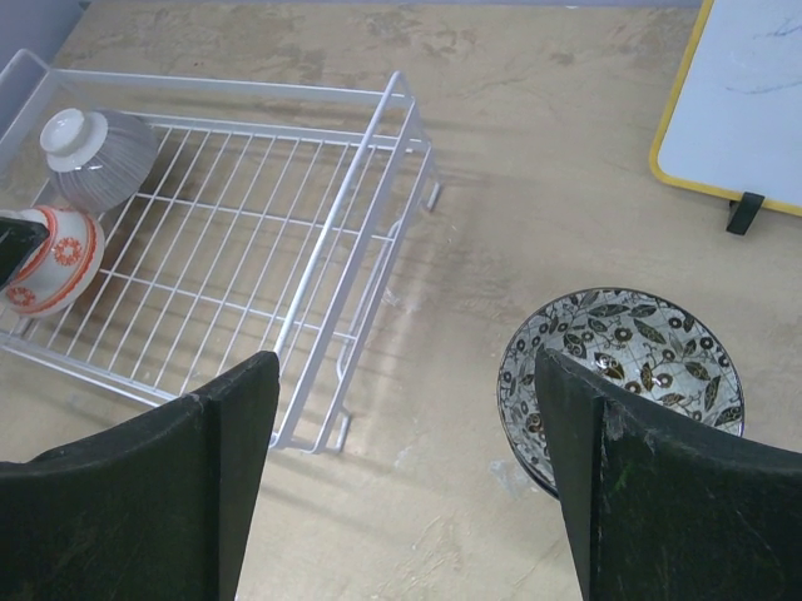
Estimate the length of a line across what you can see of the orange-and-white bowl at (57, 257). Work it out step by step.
True span ≈ 9.7 cm
Edges: (51, 313), (53, 208)
Span in the image = √((53 - 51)² + (313 - 208)²) = 105 px
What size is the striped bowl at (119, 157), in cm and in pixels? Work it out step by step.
True span ≈ 10.0 cm
Edges: (73, 207), (112, 112)
Span in the image = √((112 - 73)² + (207 - 112)²) = 103 px
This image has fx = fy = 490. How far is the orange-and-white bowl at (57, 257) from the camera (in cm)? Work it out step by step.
Distance = focal length × true span / span in the image = 490 × 9.7 / 105 = 45.3 cm
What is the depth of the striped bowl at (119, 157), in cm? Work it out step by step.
Distance = focal length × true span / span in the image = 490 × 10.0 / 103 = 47.6 cm
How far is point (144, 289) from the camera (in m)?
0.496
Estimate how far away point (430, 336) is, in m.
0.403
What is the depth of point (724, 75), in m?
0.324
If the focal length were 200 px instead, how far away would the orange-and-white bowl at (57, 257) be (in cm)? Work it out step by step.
Distance = focal length × true span / span in the image = 200 × 9.7 / 105 = 18.5 cm
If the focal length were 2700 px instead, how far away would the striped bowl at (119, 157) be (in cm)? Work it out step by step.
Distance = focal length × true span / span in the image = 2700 × 10.0 / 103 = 262.1 cm
